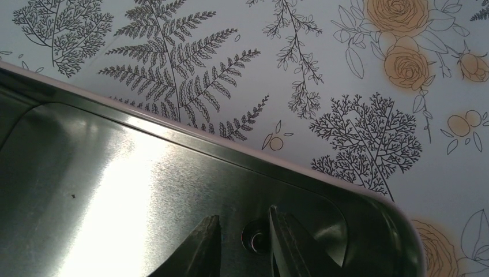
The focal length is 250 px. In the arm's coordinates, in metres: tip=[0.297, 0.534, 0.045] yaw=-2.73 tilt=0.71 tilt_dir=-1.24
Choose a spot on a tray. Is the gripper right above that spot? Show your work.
Tray: pixel (115, 173)
Spot straight below the gripper: (248, 224)
Error right in the image ~ -0.067 m
Error up in the image ~ 0.024 m
Image right, in the arm's axes = (cos(yaw), sin(yaw)) = (cos(-2.73), sin(-2.73)) = (-0.916, -0.400)
Image up, in the arm's axes = (-sin(yaw), cos(yaw)) = (0.400, -0.916)
Move = error right * image right + error up * image up = -0.067 * (-0.916, -0.400) + 0.024 * (0.400, -0.916) = (0.071, 0.005) m
Goal = tip + move = (0.297, 0.534) + (0.071, 0.005) = (0.368, 0.539) m
Length of the move = sqrt(0.071**2 + 0.005**2) = 0.071 m
Lined up (within 0.02 m)? 0.071 >= 0.02, so no
